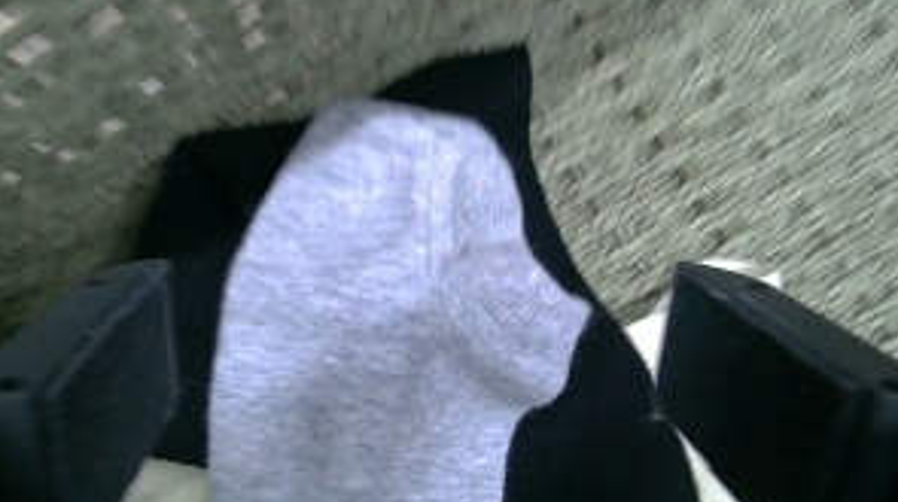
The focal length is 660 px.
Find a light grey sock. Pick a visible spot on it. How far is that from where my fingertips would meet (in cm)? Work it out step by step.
Where the fingertips would meet: at (433, 313), depth ~ 11.2 cm
Light grey sock: at (400, 333), depth ~ 13.8 cm
Ahead = object depth - fingertip depth = 13.8 - 11.2 = 2.6 cm
Right of the fingertips ~ -0.4 cm
Down from the fingertips ~ 0.5 cm
Distance = sqrt(ahead**2 + right**2 + down**2) = sqrt(2.6**2 + (-0.4)**2 + 0.5**2) = 2.7 cm
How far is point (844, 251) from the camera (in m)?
0.187
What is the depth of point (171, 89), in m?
0.159
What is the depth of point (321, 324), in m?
0.139
